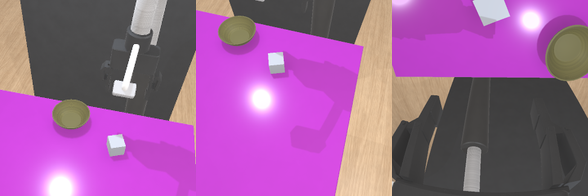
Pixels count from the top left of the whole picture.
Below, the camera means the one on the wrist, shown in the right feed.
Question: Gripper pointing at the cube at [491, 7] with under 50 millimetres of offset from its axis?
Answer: no

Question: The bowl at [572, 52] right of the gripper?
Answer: yes

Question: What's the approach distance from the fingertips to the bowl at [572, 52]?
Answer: 15.9 centimetres

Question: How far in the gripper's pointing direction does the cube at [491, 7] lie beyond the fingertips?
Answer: 11.6 centimetres

